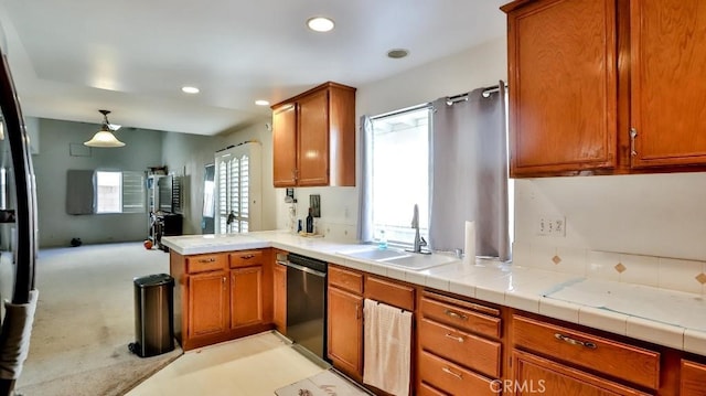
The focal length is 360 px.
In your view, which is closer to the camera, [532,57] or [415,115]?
[532,57]

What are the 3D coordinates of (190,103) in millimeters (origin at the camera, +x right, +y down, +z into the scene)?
(-1892, -1103, 4238)

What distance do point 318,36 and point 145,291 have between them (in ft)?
7.89

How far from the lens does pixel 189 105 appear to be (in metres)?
4.39

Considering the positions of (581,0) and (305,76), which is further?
(305,76)

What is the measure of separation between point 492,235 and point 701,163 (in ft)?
3.76

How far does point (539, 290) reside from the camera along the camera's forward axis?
1655 millimetres

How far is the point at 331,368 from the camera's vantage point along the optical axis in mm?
2775

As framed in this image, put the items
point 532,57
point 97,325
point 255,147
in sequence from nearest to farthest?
point 532,57 < point 97,325 < point 255,147

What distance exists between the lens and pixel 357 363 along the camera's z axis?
2.48m

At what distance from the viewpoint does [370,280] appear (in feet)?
7.86

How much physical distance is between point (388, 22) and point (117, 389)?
295 cm

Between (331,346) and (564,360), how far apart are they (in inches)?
65.9

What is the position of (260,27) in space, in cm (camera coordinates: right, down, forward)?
(-56, -104, 221)

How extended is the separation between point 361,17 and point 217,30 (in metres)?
0.90

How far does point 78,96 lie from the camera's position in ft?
13.5

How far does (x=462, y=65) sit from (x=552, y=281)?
5.12ft

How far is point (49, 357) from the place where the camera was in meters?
2.93

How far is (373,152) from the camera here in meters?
3.37

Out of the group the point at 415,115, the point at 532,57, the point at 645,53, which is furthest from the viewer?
the point at 415,115

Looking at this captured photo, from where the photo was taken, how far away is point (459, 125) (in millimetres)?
2543

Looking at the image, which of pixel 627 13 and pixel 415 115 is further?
pixel 415 115

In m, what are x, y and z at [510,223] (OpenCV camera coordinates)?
(1.00, 0.16, 2.33)
